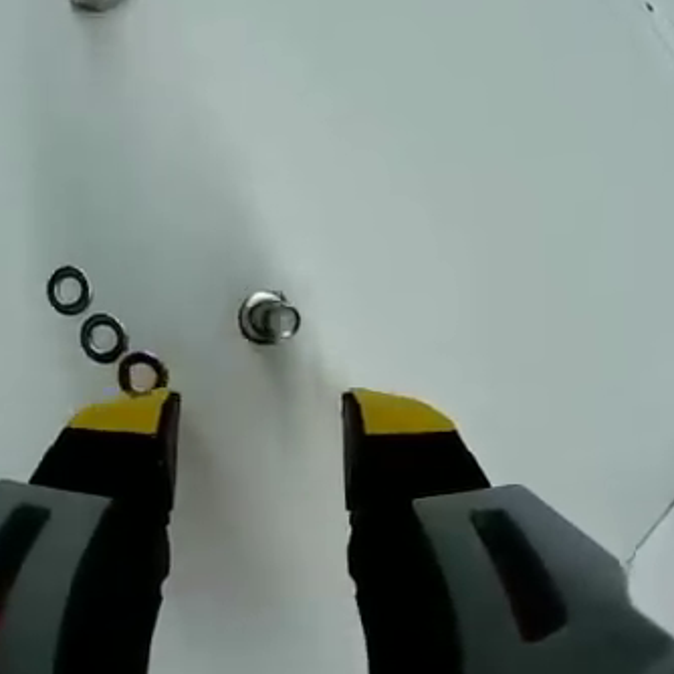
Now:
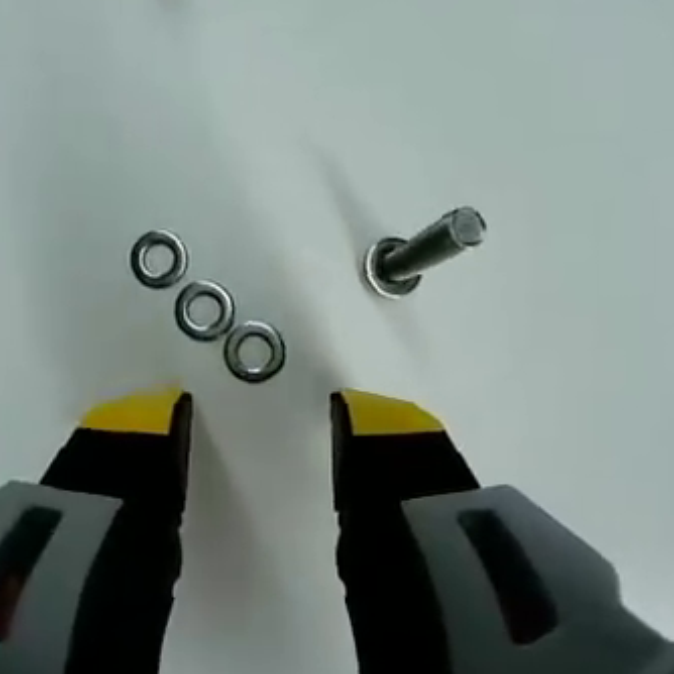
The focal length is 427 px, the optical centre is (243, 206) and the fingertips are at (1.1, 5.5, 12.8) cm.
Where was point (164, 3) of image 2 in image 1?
[101, 39]
